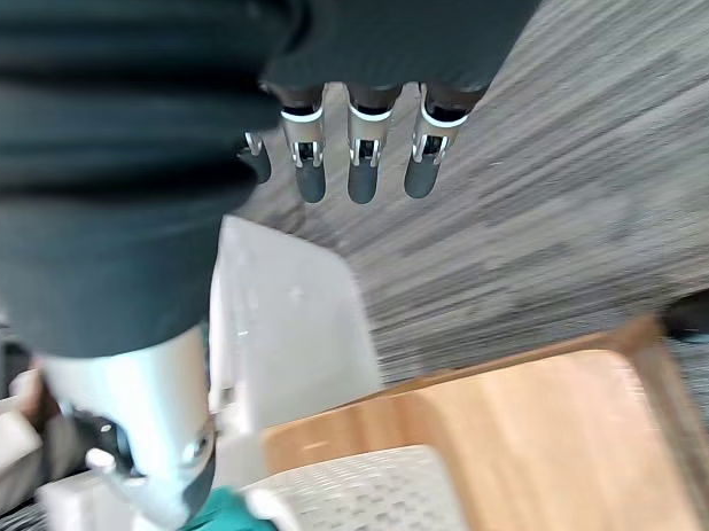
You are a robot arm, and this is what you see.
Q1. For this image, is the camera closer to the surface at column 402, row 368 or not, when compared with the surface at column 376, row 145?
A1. No.

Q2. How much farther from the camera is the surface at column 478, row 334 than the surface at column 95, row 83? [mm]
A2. 788

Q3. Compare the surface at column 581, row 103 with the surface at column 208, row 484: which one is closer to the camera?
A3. surface at column 208, row 484

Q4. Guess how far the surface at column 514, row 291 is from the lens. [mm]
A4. 783

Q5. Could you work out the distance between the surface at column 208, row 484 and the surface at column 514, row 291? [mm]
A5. 778

